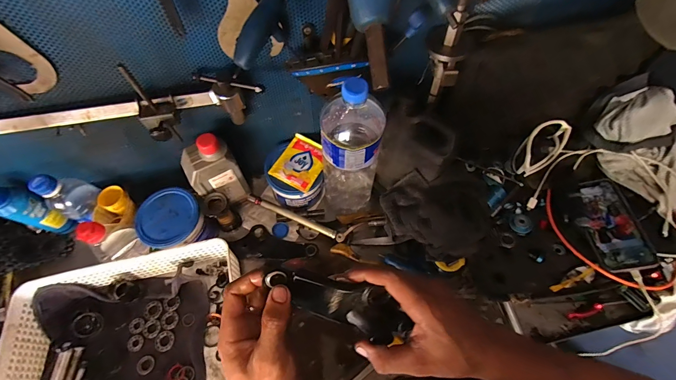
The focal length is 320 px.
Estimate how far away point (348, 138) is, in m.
0.47
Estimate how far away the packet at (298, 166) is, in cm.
57.4
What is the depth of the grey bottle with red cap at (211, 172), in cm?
55.1
